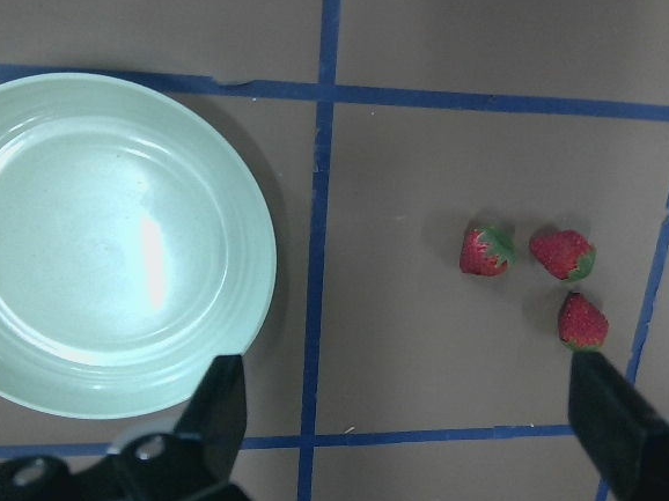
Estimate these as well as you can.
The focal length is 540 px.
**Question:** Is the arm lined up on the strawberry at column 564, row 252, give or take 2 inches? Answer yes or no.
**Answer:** no

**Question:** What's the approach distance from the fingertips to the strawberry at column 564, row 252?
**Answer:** 7.0 inches

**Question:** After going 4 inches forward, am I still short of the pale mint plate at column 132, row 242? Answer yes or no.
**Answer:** yes

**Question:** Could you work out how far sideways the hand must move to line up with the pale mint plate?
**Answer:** left by 5.9 inches

